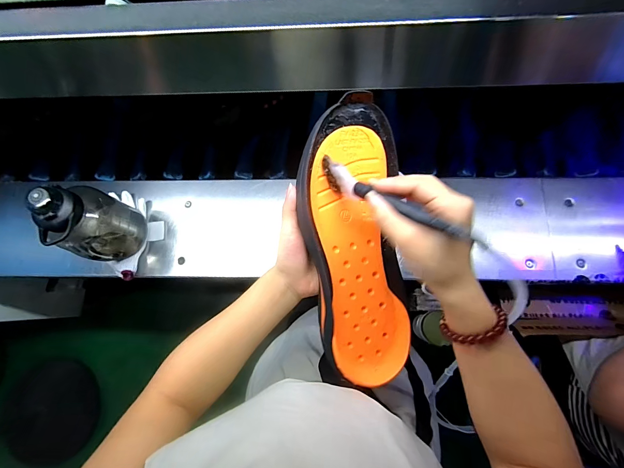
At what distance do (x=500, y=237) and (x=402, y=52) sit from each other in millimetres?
510

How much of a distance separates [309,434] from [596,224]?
75.3 cm

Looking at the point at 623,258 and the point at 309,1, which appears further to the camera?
the point at 623,258

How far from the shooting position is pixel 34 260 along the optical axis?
69.4 cm

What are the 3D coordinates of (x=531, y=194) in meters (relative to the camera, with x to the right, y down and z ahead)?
(0.488, -0.088, 0.660)

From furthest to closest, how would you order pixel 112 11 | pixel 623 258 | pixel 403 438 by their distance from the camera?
pixel 623 258, pixel 112 11, pixel 403 438

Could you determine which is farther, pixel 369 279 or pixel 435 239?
pixel 369 279

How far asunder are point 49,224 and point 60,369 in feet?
3.594

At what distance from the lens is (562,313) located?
2.320ft

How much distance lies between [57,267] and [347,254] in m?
0.711

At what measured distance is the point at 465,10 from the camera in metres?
0.291

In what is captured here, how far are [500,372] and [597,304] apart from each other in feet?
2.228

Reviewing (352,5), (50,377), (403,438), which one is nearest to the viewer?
(403,438)

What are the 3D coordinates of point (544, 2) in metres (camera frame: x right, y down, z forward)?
(0.226, -0.225, 0.288)

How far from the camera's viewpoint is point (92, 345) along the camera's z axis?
1302 millimetres

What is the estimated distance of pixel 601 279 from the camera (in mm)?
603

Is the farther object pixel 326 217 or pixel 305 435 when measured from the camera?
pixel 326 217

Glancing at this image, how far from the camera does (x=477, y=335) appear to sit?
0.795 ft

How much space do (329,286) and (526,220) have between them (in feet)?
1.873

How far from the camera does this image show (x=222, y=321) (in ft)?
1.093

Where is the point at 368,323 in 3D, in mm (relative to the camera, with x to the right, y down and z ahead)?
(65, 103, 340)

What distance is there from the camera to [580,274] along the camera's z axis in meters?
0.612

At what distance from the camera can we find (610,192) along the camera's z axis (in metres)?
0.639
